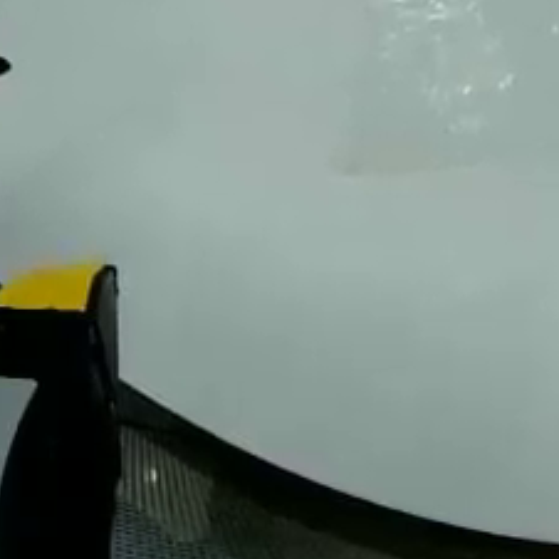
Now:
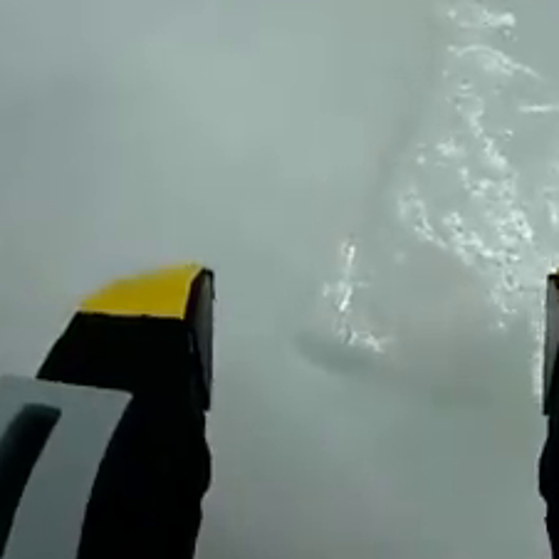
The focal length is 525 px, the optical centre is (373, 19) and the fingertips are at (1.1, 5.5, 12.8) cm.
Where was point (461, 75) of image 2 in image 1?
[396, 34]
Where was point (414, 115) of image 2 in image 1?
[364, 82]
